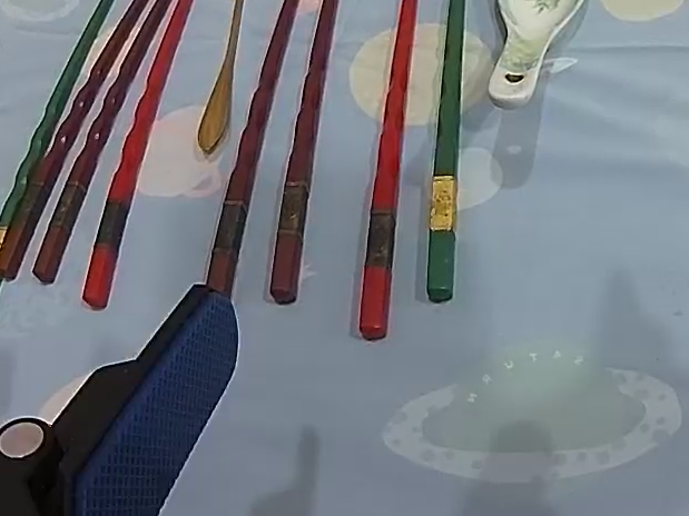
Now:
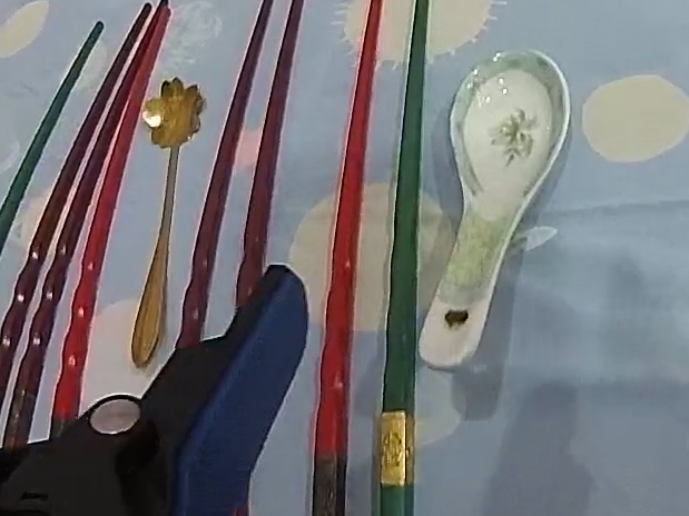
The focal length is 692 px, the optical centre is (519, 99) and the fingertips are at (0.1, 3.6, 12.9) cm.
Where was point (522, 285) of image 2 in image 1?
[549, 95]
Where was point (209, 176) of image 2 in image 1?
[275, 17]
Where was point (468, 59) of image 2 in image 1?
out of view
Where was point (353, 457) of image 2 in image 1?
[402, 218]
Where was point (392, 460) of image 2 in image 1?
[441, 210]
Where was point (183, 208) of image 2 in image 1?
[248, 40]
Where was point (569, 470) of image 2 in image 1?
[588, 226]
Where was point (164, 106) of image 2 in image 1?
out of view
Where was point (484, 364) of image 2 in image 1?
[518, 146]
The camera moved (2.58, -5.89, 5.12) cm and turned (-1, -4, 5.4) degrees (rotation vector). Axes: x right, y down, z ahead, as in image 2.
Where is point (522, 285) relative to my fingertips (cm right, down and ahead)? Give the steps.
Same point in image 1: (549, 95)
Lens distortion: small
Without the rotation = (549, 95) rotated by (1, 4, -5.4) degrees = (596, 78)
Shift in y = 78 - 285 = -207 px
Pixels from centre = 78 - 99 = -21 px
Depth = (focal length * move down - pixels from centre * move ahead) / shift = (692 * (-5.89) - (-21) * 5.12) / (-207) = (-4075.88 - (-107.52)) / (-207) = -3968.36 / (-207) = 19.2 cm
Right of the camera = (x - centre x) * depth / focal length = (522 - 519) * 19.2 / 692 = 0.1 cm
Down from the camera = (y - centre y) * depth / focal length = (285 - 99) * 19.2 / 692 = 5.2 cm
From the fingertips = (right, down, depth) - fingertips = (0.1, 5.2, 19.2) - (0.1, 3.6, 12.9) = (0.0, 1.6, 6.3) cm
Between the fingers? no
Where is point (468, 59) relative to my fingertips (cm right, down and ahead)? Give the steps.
Same point in image 1: out of view, so can't triangulate
Depth: about 24.7 cm
Right of the camera = (x - centre x) * depth / focal length = (468 - 519) * 24.7 / 692 = -1.8 cm
Down from the camera = (y - centre y) * depth / focal length = (59 - 99) * 24.7 / 692 = -1.4 cm
From the fingertips = (right, down, depth) - fingertips = (-1.8, -1.4, 24.7) - (0.1, 3.6, 12.9) = (-1.9, -5.0, 11.8) cm
Between the fingers? no
